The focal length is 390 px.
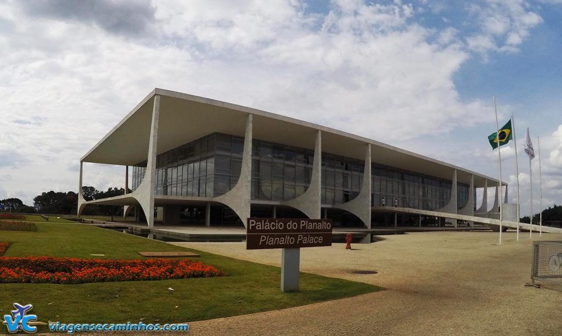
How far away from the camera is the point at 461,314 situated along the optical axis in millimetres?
7332

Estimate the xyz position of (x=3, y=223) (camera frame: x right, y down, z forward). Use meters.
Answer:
(-16.60, 3.29, 23.39)

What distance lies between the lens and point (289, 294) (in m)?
8.60

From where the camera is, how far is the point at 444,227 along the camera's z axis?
71.1m

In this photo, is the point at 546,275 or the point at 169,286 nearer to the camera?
the point at 169,286

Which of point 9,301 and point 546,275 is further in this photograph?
point 546,275

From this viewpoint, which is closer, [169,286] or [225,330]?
[225,330]

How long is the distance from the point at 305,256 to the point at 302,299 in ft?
28.0

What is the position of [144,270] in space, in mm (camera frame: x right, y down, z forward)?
(-3391, 2559, 9742)

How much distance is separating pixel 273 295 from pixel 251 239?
127cm

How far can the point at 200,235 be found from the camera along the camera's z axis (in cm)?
2672

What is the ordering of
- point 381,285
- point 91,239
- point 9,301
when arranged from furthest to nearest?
point 91,239 > point 381,285 > point 9,301

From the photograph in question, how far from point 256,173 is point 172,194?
1334 cm

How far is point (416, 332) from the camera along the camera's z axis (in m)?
6.13

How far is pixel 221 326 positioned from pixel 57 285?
4.14 metres

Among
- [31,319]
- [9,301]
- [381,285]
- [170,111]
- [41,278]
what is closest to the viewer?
[31,319]

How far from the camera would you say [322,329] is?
6.16m

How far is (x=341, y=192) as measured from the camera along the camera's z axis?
182 ft

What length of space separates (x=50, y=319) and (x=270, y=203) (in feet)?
127

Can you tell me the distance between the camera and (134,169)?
7088 centimetres

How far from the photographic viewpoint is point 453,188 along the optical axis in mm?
68688

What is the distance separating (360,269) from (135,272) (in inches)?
282

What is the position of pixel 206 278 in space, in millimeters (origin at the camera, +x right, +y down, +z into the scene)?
(-1914, 2811, 10008)
